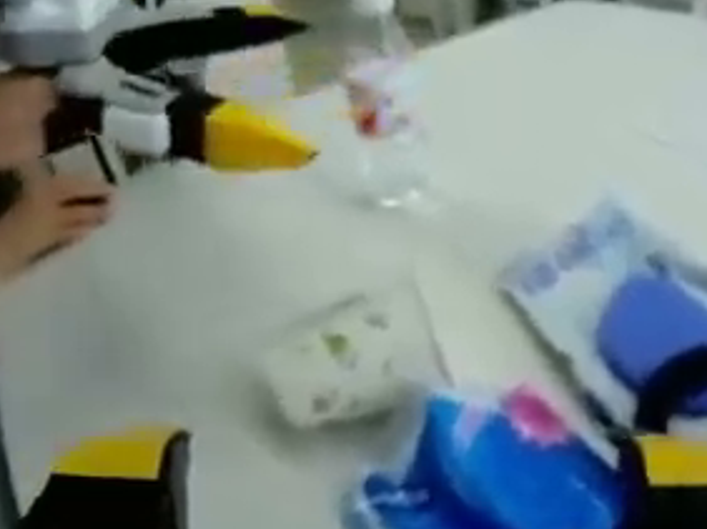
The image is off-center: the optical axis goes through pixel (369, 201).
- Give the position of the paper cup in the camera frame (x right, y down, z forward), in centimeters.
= (-2.0, 6.6, 23.2)
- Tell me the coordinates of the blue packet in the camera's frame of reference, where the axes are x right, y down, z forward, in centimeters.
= (4.1, 12.3, 17.5)
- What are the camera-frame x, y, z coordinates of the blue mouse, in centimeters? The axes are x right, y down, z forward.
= (13.8, 6.5, 27.1)
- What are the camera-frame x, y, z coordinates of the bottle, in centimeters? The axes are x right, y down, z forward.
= (-0.8, -7.1, 38.5)
